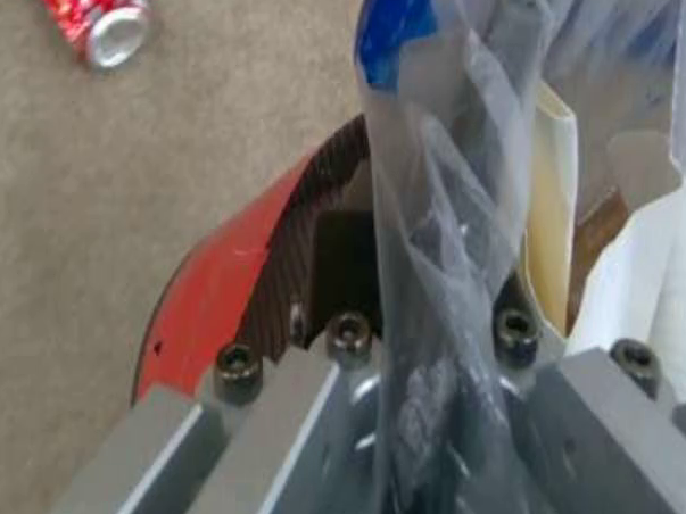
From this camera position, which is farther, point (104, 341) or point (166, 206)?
point (166, 206)

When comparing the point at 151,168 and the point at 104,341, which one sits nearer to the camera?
the point at 104,341

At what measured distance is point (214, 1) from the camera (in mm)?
533

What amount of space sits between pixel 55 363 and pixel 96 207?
0.095 meters

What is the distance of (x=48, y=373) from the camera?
1.322ft

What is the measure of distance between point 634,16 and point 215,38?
447 millimetres

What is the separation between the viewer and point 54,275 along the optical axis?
0.419 metres

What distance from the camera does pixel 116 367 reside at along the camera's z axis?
16.68 inches

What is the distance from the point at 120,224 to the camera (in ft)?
1.468

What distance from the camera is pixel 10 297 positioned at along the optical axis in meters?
0.403

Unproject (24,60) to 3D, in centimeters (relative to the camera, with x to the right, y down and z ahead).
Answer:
(-25.9, -12.0, 44.2)

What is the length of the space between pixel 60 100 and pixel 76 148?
0.034m

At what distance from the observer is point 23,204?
0.420m

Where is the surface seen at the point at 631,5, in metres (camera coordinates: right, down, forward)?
(0.074, -0.048, 0.137)

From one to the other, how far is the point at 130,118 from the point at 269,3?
17.6 cm

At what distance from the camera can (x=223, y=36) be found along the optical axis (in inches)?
20.82
